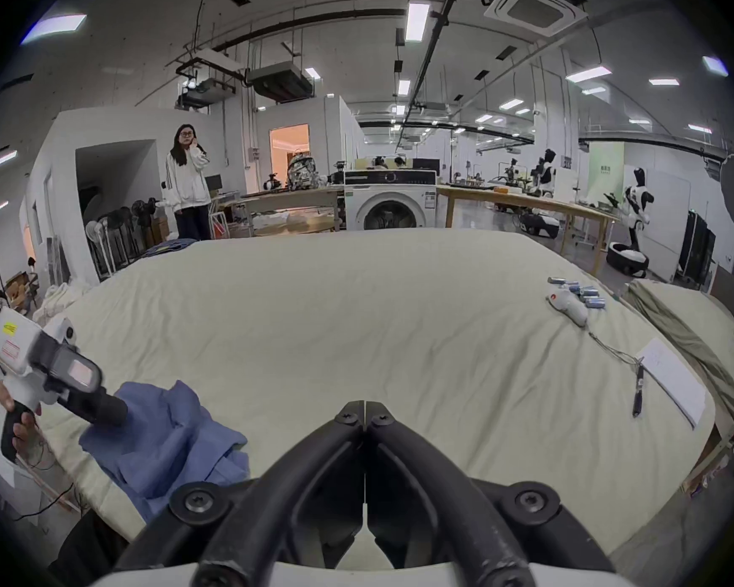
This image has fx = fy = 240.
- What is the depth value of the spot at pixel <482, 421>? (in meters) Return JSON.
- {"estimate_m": 0.230}
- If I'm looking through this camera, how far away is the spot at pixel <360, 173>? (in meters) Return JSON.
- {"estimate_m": 1.379}
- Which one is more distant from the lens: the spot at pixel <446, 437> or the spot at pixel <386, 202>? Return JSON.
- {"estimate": "spot at pixel <386, 202>"}
